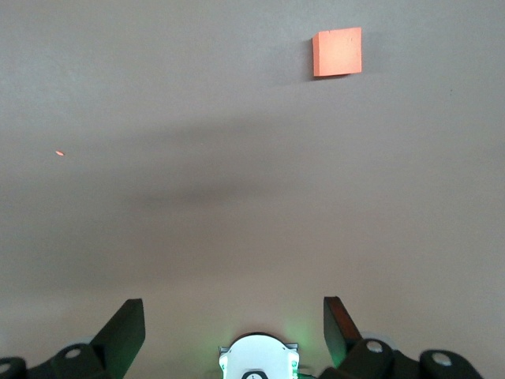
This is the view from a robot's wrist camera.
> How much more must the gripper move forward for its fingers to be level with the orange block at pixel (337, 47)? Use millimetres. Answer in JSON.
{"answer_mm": 303}
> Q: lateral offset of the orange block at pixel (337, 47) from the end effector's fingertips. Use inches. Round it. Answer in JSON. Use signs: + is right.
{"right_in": 5}
